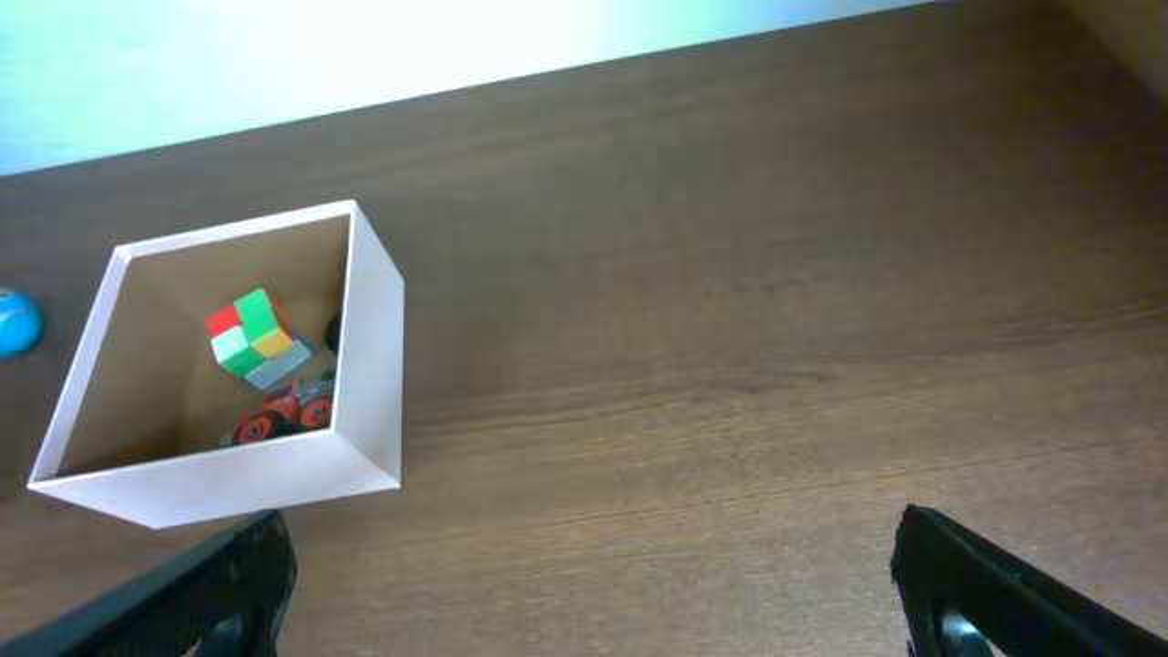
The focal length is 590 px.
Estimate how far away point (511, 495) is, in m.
0.407
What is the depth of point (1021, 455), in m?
0.378
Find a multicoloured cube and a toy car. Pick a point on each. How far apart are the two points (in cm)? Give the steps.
Multicoloured cube: at (258, 349), depth ≈ 44.8 cm
Toy car: at (294, 411), depth ≈ 40.7 cm
Gap in the image plane ≈ 6.3 cm
Depth gap = 44.8 - 40.7 = 4.1 cm
Total distance = √(gap in the image plane² + depth gap²) = √(6.3² + 4.1²) = 7.5 cm
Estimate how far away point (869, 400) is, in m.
0.410
